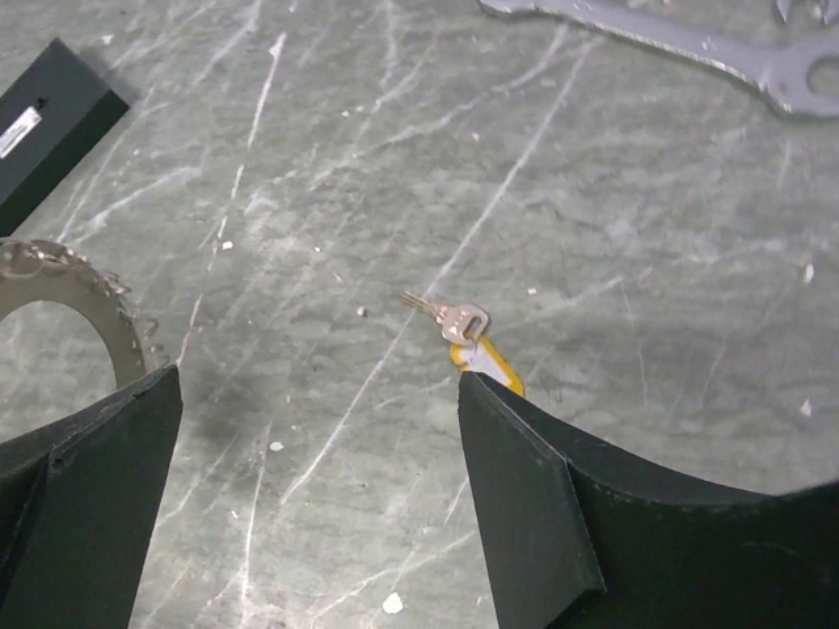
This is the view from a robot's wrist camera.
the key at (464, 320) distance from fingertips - 188 mm
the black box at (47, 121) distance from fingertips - 422 mm
